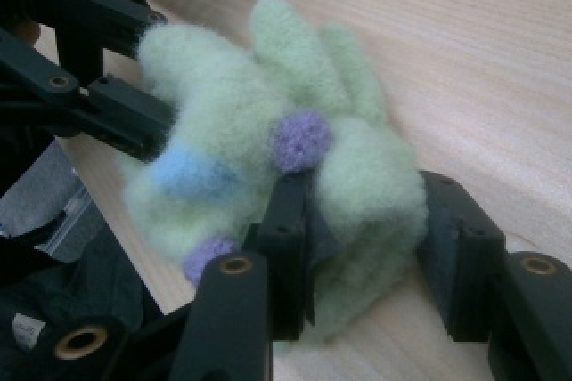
1. How distant is the purple pom-pom at column 303, row 136 from the small white tag at column 27, row 326?
Looks like 32.7 centimetres.
2. Work out how far the small white tag is from the camera's viewpoint.
29.3 centimetres from the camera.
3. gripper aperture needed for the purple pom-pom at column 303, row 136?
Around 1.3 centimetres across.
